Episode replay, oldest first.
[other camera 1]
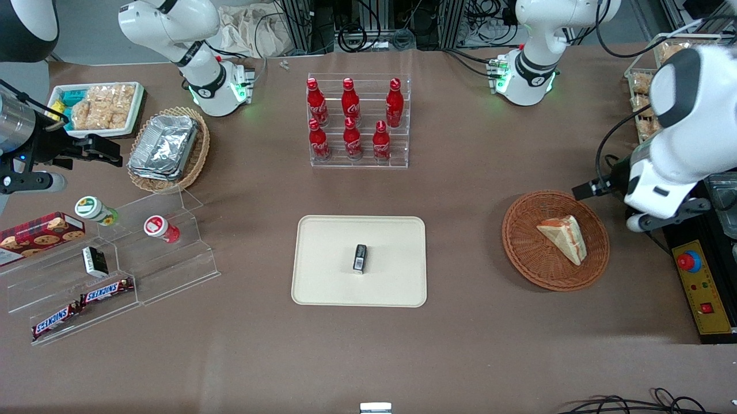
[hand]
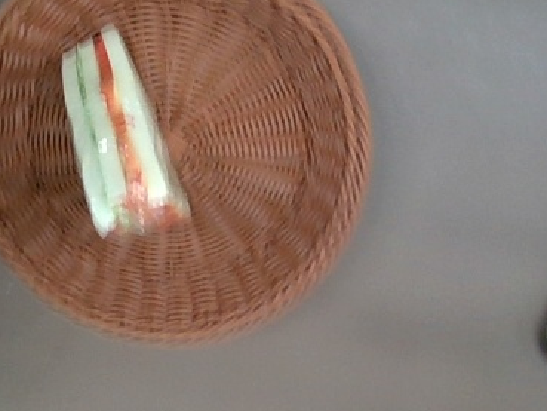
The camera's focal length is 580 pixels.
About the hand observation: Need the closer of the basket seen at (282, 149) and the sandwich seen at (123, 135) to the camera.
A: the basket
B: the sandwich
B
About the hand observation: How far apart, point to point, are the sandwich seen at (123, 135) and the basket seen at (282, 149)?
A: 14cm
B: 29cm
A
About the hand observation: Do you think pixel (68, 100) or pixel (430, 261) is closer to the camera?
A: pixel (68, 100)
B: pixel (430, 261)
A
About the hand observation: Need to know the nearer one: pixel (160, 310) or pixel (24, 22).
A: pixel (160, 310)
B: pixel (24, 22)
B
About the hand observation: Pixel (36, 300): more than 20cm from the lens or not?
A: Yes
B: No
A
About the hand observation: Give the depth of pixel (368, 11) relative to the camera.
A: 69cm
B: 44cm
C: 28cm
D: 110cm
B
